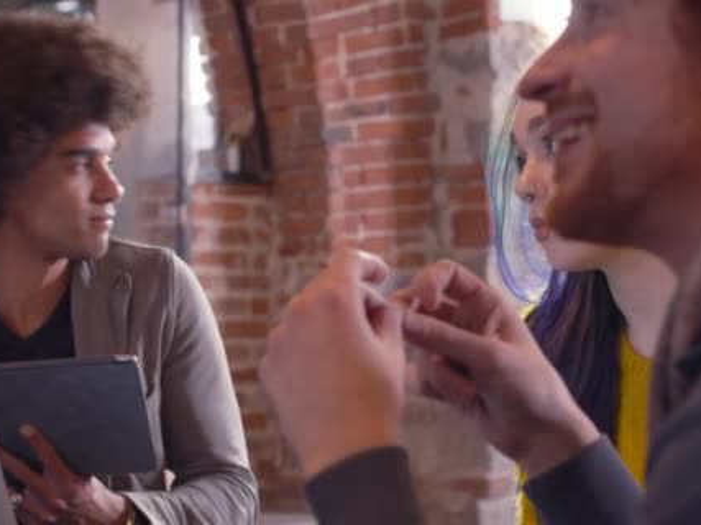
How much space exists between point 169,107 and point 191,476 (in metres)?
2.33

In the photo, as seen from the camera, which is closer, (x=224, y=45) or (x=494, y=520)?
(x=494, y=520)

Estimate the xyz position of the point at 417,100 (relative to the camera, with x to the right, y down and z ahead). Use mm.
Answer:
(199, -478, 3650)

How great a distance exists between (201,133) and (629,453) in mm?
2875

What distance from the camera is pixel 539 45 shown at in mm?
3517

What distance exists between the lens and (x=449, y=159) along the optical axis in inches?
141

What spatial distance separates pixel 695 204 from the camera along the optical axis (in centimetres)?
76

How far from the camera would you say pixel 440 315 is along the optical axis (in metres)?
1.07

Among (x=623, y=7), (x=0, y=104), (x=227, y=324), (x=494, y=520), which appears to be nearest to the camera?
(x=623, y=7)

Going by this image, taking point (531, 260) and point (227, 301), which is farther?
point (227, 301)

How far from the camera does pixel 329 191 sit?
3.93 m

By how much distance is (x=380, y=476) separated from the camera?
2.42 ft

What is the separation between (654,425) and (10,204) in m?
1.45

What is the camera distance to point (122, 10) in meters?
4.08

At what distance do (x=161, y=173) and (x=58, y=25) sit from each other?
2014 millimetres

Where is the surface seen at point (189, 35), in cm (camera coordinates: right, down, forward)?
(-52, -74, 401)

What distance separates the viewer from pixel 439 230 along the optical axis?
142 inches

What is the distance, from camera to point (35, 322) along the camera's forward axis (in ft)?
6.22

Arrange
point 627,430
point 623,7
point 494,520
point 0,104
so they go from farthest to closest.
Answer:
point 494,520 → point 0,104 → point 627,430 → point 623,7

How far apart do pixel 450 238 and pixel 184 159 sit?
0.94 m

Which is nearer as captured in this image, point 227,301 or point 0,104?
point 0,104

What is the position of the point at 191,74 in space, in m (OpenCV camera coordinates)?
(-0.54, -0.64, 4.21)

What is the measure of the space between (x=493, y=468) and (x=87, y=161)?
184 cm
